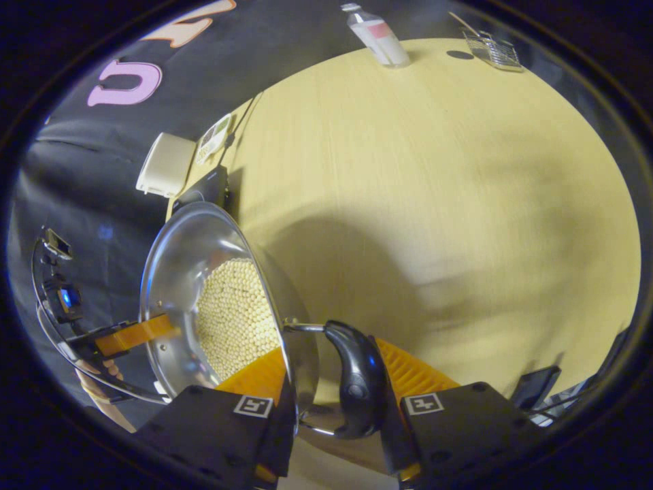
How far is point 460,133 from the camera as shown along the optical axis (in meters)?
0.195

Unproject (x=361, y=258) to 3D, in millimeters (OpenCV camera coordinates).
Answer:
(40, 18, 246)

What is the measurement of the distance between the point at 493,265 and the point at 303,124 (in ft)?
1.237

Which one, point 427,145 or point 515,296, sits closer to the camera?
point 515,296

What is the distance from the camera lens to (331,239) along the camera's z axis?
0.271 meters

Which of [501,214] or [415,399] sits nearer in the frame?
[415,399]

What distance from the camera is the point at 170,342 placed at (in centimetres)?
21.7

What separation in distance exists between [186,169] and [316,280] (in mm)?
646

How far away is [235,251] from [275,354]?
148 mm

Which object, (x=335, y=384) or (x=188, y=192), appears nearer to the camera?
(x=335, y=384)

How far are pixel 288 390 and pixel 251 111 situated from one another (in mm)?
636

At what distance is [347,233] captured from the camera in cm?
26.0

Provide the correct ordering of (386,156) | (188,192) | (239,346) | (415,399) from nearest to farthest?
(415,399)
(239,346)
(386,156)
(188,192)

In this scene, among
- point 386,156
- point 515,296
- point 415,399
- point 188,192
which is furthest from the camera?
point 188,192

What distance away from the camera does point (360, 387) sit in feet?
0.278

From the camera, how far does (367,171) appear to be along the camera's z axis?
256 millimetres

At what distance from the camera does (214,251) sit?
235mm

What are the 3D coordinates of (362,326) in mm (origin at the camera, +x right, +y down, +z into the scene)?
(41, 106, 233)

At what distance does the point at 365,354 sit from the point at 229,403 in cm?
7.2

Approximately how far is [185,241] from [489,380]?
1.308 feet

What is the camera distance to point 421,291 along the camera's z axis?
20.5 cm

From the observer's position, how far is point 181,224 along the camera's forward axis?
211 mm

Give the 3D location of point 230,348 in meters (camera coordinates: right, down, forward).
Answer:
(-0.113, 0.135, 0.210)
